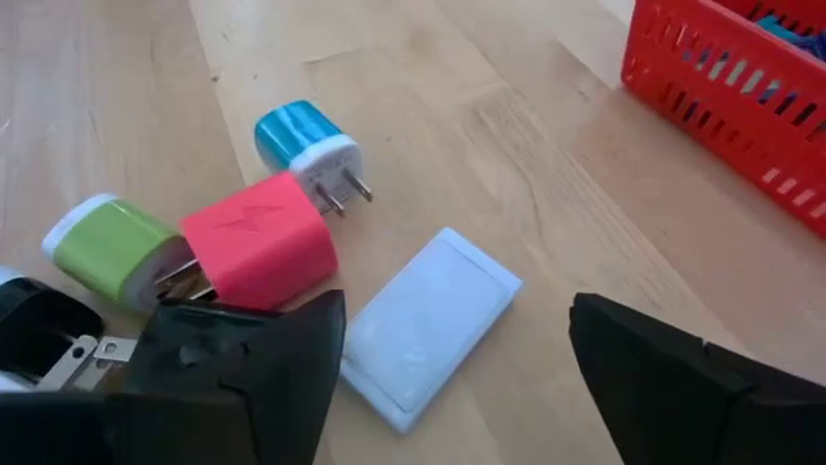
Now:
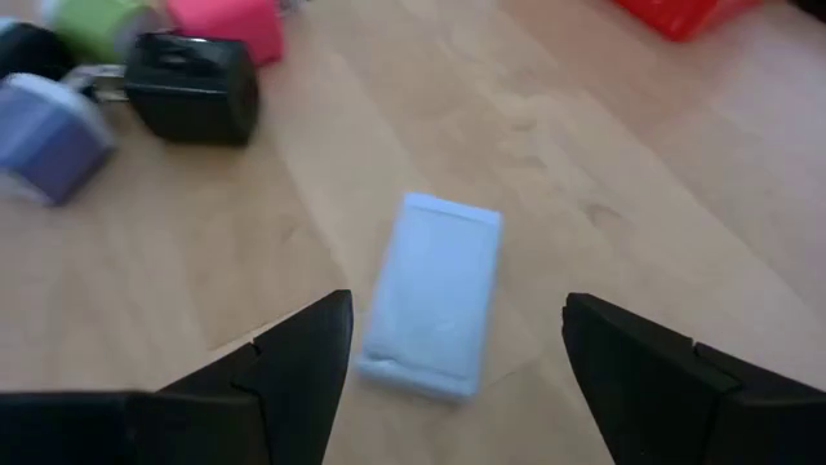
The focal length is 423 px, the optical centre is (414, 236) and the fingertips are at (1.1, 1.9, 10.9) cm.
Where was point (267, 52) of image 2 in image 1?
[319, 274]
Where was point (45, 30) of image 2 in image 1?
[51, 289]
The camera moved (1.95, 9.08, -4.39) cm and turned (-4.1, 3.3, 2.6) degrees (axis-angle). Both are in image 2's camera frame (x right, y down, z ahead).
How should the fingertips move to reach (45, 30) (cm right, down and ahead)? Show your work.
Same point in image 1: (51, 289)
Lens distortion: small
With the camera's turn undone = (51, 289) rotated by (4.1, -3.3, -2.6) degrees = (12, 278)
Parallax in y = 278 - 30 = 248 px
Pixels from centre = 278 - 236 = 42 px
Depth = (focal length * move down - pixels from centre * move ahead) / parallax = (423 * 9.08 - 42 * (-4.39)) / 248 = (3840.84 - (-184.38)) / 248 = 4025.22 / 248 = 16.2 cm
Right of the camera: about -14.3 cm
Down from the camera: about -8.0 cm
From the fingertips = (right, down, depth) - fingertips = (-14.3, -8.0, 16.2) - (1.1, 1.9, 10.9) = (-15.4, -9.9, 5.3) cm
Would the fingertips close on that exact spot? no
